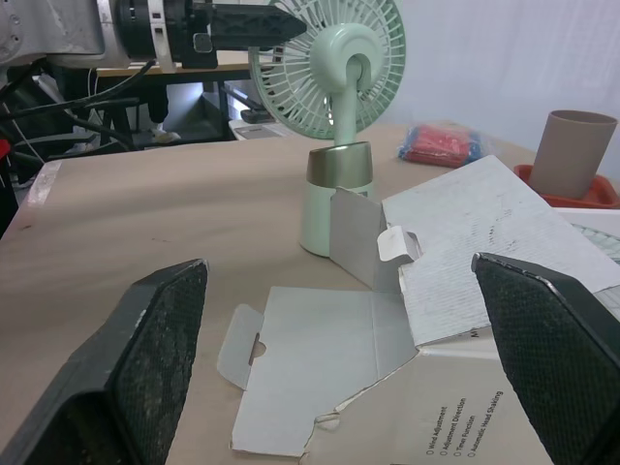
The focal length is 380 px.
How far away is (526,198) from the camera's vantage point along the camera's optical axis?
197 mm

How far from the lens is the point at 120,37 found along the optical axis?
268 millimetres

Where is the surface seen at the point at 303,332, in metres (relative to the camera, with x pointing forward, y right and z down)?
(0.273, -0.006, 0.069)

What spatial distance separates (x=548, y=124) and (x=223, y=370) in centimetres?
45.9

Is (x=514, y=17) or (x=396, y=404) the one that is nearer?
(x=396, y=404)

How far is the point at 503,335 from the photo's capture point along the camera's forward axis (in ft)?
0.289

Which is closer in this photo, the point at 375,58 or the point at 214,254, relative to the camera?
the point at 375,58

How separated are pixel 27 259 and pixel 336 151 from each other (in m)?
0.303

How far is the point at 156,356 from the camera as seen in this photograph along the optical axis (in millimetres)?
68

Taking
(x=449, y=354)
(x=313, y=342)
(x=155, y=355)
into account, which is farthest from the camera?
(x=313, y=342)

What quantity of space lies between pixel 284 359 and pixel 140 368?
199 millimetres

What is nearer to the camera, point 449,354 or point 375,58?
point 449,354

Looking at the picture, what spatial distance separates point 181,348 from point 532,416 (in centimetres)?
7.4

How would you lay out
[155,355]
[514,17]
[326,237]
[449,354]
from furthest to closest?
1. [514,17]
2. [326,237]
3. [449,354]
4. [155,355]

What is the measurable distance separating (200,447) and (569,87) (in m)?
0.828

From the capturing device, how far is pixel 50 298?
0.304 m

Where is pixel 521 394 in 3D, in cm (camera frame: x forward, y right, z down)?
(8.0, 4.5, 3.4)

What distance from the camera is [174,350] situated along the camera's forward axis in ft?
0.249

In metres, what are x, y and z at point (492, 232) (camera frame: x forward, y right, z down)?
(0.186, 0.089, -0.002)

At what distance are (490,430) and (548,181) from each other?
1.318ft

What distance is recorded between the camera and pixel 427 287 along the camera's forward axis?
171 millimetres

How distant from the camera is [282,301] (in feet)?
0.995

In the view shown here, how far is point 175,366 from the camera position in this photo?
0.076 m
